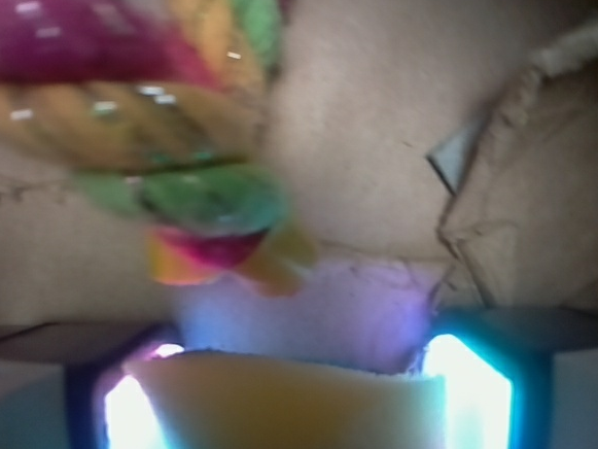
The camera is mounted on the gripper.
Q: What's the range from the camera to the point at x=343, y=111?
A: 77 millimeters
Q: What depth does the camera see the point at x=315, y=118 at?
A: 77 millimeters
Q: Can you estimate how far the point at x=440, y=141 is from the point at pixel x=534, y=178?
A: 25 millimeters
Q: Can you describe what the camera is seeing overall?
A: The view is blurry and shows a brown, creased surface that looks like cardboard or paper. A shiny, multicoloured item with magenta, orange and green bands is at the upper left. At the bottom there is a yellowish-brown object with bright glowing lights on either side.
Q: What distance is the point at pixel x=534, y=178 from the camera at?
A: 79 millimeters
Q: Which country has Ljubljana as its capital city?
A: Slovenia
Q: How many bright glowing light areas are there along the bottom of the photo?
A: Two, one on each side
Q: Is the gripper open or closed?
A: The gripper looks open, with its two sides set well apart.
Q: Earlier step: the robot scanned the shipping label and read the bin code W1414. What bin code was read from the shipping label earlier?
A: The bin code was W1414.
